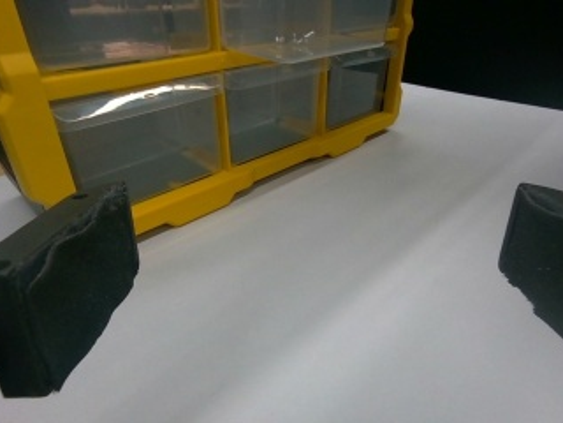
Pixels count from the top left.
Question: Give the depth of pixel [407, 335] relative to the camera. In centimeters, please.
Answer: 20.4 centimeters.

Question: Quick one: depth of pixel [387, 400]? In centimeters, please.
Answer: 17.2 centimeters.

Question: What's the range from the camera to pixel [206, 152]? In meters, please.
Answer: 0.307 meters.

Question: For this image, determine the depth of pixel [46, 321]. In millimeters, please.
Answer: 65 millimeters.

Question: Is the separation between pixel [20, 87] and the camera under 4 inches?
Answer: No.

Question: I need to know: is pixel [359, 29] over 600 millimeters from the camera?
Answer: No.

